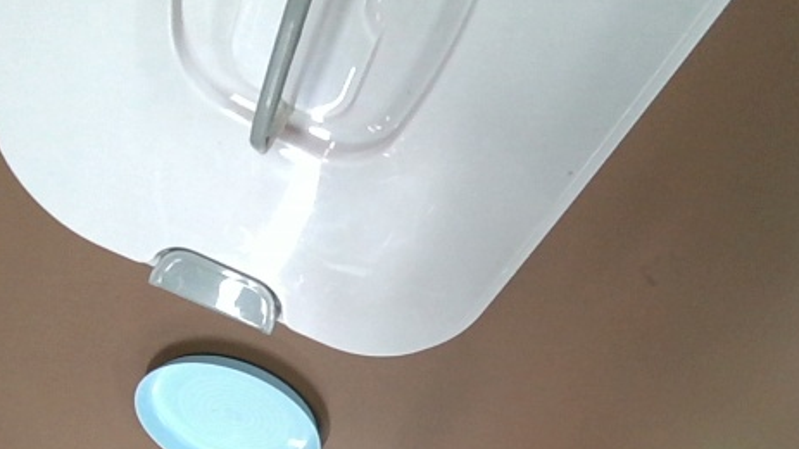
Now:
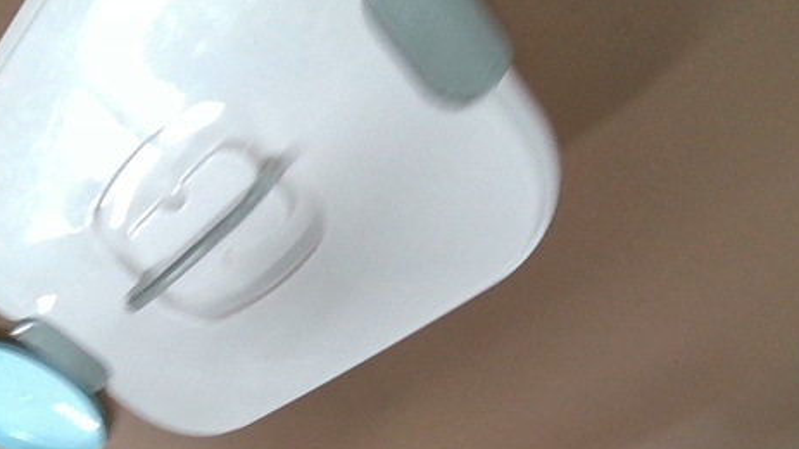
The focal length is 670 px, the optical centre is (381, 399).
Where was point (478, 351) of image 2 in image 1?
[779, 137]
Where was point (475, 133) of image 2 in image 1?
out of view
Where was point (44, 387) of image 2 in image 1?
[245, 394]
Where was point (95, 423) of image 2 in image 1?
[308, 420]
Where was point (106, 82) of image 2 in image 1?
out of view
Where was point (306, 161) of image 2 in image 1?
out of view
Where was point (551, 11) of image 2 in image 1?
out of view
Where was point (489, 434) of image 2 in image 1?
out of view
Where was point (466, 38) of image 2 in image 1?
out of view
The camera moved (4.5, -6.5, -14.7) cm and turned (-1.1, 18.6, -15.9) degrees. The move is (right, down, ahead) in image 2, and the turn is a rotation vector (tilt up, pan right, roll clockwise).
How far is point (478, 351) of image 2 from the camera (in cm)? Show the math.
Match in image 1: (779, 137)
Lens distortion: small
With the camera's turn undone = (779, 137) rotated by (1.1, -18.6, 15.9) degrees = (577, 235)
Parallax in y = 235 - 351 = -116 px
Pixels from centre = 235 - 399 = -164 px
Depth = (focal length · move down - pixels from centre · move ahead) / parallax = (670 · (-6.5) - (-164) · (-14.7)) / (-116) = (-4355 - 2410.8) / (-116) = -6765.8 / (-116) = 58.3 cm
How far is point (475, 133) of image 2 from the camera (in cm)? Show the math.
Match in image 1: out of view, so can't triangulate
Depth by eye ≈ 29.2 cm
